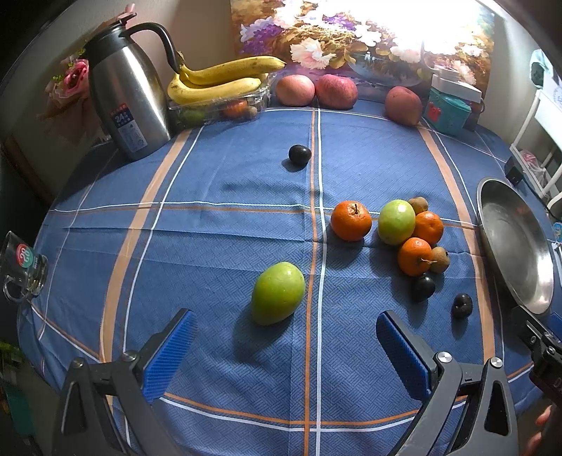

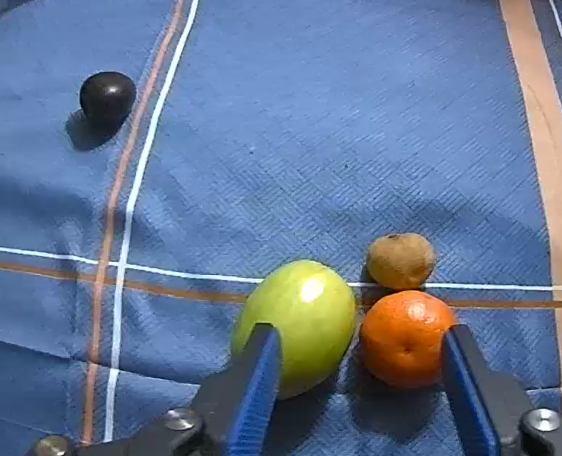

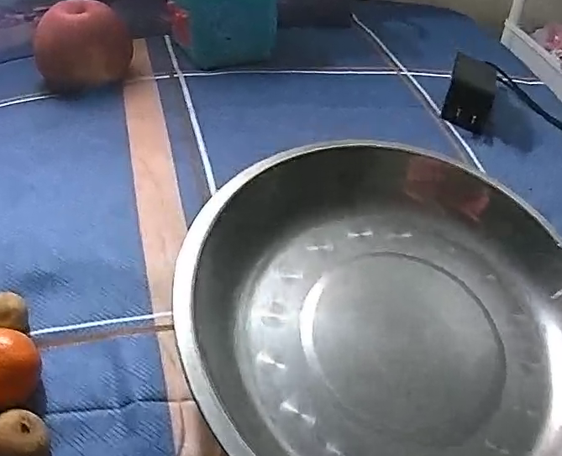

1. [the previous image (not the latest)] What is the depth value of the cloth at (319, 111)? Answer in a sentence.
The estimated depth of the cloth at (319, 111) from the camera is 21.0 cm.
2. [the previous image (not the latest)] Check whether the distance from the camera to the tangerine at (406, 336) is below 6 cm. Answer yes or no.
no
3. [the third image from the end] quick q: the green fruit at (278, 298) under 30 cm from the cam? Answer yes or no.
yes
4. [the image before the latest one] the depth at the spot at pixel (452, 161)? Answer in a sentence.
The distance between the camera and the spot at pixel (452, 161) comes out to 19.8 cm.
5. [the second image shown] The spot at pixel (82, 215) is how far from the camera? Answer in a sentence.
The spot at pixel (82, 215) lies at roughly 19.2 cm from the camera.
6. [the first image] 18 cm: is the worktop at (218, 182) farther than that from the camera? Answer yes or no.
yes
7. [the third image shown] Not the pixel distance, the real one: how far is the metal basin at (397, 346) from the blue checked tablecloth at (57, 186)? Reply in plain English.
Straight-line distance, the metal basin at (397, 346) to the blue checked tablecloth at (57, 186): 21.9 cm.
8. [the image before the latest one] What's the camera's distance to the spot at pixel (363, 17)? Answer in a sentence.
The z-distance from the camera to the spot at pixel (363, 17) is 23.5 cm.
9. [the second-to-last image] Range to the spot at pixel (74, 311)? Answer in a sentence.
The estimated depth of the spot at pixel (74, 311) from the camera is 17.6 cm.
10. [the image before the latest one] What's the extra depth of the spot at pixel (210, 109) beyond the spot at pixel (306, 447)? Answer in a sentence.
The difference in camera distance, the spot at pixel (210, 109) minus the spot at pixel (306, 447), is 5.6 cm.
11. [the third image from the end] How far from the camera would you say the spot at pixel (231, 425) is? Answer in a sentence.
By my estimate, the spot at pixel (231, 425) is 13.3 cm from the camera.
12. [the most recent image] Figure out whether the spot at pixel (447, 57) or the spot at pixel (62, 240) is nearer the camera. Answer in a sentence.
Between the spot at pixel (62, 240) and the spot at pixel (447, 57), the one closer to the camera is the spot at pixel (62, 240).
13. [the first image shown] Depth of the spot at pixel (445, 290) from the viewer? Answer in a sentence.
Along the camera's viewing axis, the spot at pixel (445, 290) is 17.8 cm out.
